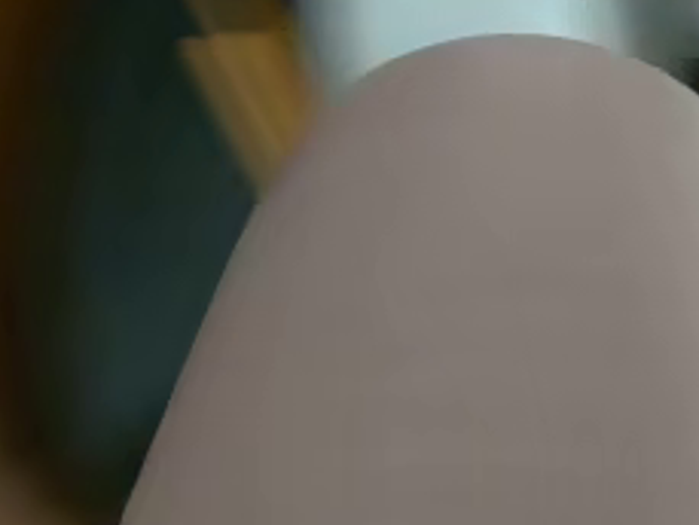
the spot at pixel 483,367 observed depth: 2.7 inches
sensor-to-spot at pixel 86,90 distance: 12.2 inches
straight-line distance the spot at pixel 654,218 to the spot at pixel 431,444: 1.2 inches
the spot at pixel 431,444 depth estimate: 2.6 inches
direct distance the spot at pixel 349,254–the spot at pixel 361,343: 0.4 inches
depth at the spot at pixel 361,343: 2.9 inches
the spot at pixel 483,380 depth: 2.7 inches
